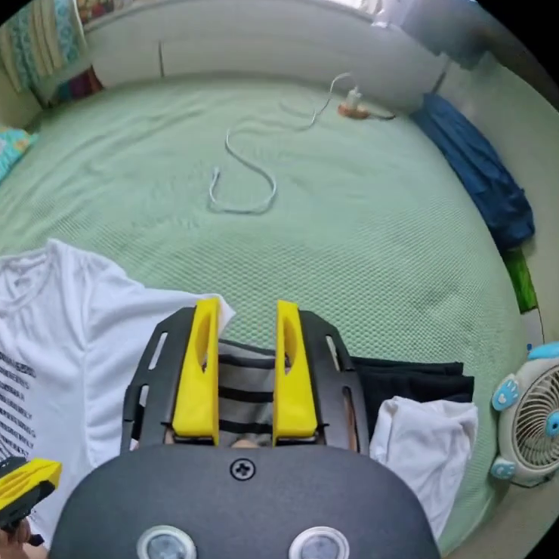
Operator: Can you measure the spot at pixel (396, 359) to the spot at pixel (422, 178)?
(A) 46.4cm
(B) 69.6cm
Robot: (A) 46.4cm
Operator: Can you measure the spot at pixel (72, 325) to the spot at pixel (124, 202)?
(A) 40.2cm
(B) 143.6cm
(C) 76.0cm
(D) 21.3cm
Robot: (D) 21.3cm
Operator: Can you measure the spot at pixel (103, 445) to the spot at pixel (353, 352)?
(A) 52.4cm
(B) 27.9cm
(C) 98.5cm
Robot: (B) 27.9cm
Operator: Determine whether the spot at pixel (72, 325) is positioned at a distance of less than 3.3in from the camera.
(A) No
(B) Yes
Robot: (A) No
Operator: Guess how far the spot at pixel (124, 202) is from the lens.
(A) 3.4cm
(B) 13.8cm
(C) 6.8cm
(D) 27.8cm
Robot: (D) 27.8cm
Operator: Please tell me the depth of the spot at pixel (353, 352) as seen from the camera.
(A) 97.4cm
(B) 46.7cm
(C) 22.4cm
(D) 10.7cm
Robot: (C) 22.4cm
